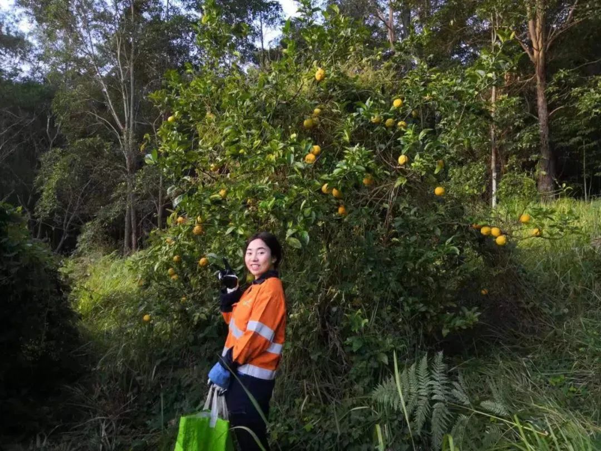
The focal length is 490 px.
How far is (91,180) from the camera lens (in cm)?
1465

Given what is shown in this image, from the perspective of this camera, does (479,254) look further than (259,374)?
Yes

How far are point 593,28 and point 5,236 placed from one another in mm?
12741

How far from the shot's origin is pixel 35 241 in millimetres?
3812

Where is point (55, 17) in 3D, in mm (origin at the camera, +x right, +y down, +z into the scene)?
(-6471, -5486, 12805)

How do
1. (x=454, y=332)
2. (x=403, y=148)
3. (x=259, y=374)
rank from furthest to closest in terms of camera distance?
(x=454, y=332) → (x=403, y=148) → (x=259, y=374)

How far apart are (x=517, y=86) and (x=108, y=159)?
37.1ft

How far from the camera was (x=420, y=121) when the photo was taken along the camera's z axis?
338 centimetres

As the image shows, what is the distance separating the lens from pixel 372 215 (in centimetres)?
324

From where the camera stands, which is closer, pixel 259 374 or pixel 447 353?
pixel 259 374

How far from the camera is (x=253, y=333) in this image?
7.59 feet

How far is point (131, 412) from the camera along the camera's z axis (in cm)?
350

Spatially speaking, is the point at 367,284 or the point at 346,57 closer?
the point at 367,284

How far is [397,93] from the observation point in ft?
11.6

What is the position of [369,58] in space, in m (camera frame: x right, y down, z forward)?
(0.51, -1.22, 3.55)

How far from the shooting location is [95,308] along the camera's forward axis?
17.7 ft

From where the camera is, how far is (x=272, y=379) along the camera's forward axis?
244 cm

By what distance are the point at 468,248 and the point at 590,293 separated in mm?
1141

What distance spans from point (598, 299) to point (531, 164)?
9878mm

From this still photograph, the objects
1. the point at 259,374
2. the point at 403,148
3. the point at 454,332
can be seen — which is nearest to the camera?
the point at 259,374

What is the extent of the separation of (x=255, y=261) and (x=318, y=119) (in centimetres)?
125

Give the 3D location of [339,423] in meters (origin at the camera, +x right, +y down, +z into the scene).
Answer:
(0.24, 1.19, 2.92)

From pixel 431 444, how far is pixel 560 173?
487 inches
